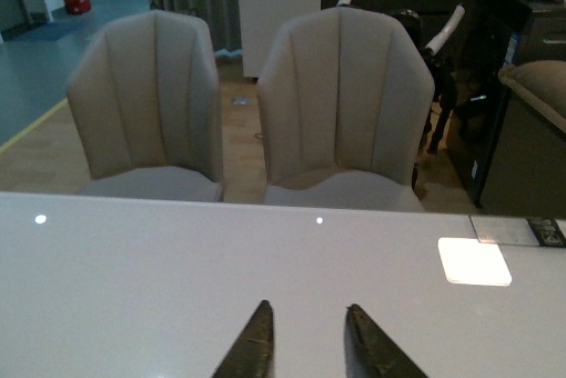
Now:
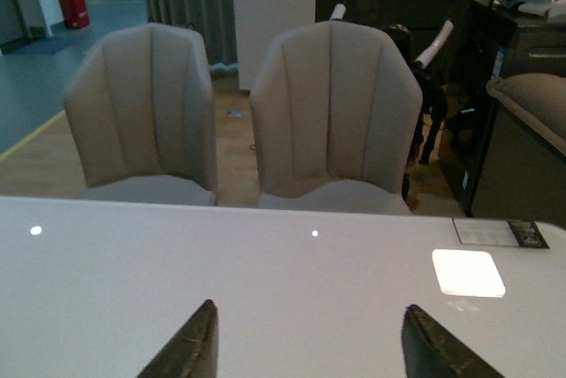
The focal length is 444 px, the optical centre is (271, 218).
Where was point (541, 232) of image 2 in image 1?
[562, 231]
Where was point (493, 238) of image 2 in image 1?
[512, 237]
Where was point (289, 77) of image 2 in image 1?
[297, 66]
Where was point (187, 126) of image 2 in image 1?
[192, 116]
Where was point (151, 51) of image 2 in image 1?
[155, 40]
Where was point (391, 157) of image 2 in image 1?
[401, 148]
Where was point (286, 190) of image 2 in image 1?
[294, 182]
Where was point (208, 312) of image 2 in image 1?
on the gripper
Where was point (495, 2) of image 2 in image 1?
out of view
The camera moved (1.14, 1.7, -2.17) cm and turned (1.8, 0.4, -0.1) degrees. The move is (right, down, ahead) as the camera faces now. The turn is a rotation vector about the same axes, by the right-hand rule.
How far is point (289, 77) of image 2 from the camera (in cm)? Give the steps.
Same point in image 1: (297, 66)
Lens distortion: small
Without the rotation = (297, 66) rotated by (-1.8, -0.4, 0.1) degrees = (294, 82)
Shift in x = 294 - 289 = 5 px, too small to triangulate
Depth by eye ≈ 112.0 cm
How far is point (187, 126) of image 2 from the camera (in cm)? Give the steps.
Same point in image 1: (192, 116)
Lens distortion: small
Without the rotation = (192, 116) rotated by (-1.8, -0.4, 0.1) degrees = (190, 130)
Shift in y = 130 - 126 = 4 px, too small to triangulate
Depth by eye ≈ 121.3 cm
